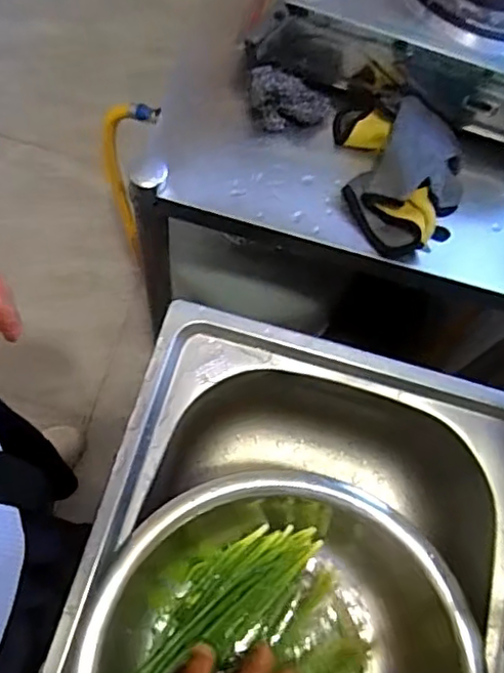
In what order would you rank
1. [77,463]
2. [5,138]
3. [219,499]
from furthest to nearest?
[5,138]
[77,463]
[219,499]

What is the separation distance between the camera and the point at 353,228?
64.8 cm

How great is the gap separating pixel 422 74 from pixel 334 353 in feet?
0.94

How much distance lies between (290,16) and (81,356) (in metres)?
0.89

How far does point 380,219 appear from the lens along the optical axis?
0.65 metres

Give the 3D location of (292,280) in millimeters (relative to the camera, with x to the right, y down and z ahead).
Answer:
(57, -79, 915)

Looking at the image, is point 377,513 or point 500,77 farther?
point 500,77

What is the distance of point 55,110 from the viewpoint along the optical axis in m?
1.54

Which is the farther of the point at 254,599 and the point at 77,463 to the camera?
the point at 77,463

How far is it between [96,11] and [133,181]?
48.36 inches

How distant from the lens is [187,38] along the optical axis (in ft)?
4.90

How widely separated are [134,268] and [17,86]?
1.917 feet

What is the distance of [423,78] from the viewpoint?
0.64 meters

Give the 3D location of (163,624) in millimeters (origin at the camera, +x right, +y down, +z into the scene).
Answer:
(-84, 274, 591)

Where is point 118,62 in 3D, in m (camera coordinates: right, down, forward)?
(-0.325, -0.659, 1.551)

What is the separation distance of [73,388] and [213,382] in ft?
2.57

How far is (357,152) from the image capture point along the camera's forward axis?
0.68 meters

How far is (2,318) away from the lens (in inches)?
17.98

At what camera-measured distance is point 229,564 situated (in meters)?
0.61

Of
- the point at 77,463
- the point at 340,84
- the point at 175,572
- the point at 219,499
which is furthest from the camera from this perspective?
the point at 77,463

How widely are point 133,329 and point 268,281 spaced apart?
539 millimetres

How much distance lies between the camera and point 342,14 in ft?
2.03

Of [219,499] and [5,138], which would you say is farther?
[5,138]
